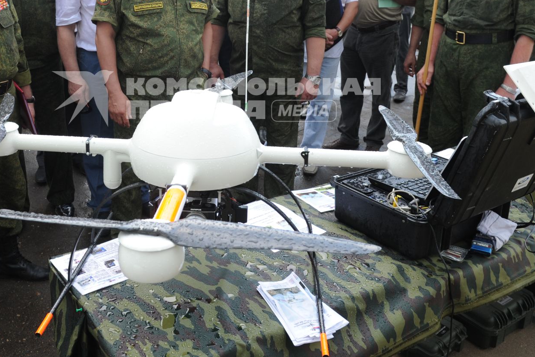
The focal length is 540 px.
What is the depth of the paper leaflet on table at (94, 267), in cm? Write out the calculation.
Edges: (49, 261), (118, 240)
Physical size ≈ 25.8 cm
Size in the image = √((118 − 49)² + (261 − 240)²) = 72 px
Distance from the camera = focal length × physical size ÷ size in the image = 540 × 25.8 ÷ 72 = 193.5 cm
